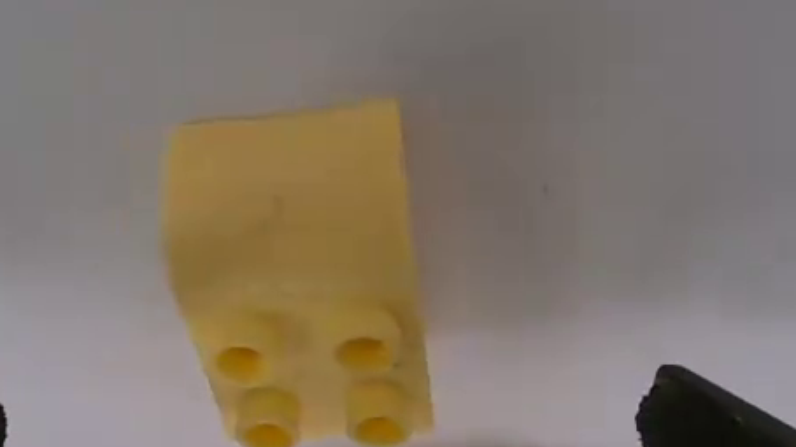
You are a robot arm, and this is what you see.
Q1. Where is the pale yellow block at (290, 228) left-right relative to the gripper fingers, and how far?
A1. 0.3 centimetres to the left to line up with the pale yellow block at (290, 228).

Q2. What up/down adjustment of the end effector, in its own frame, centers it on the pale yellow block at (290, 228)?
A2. Around 2.7 centimetres up, I think.

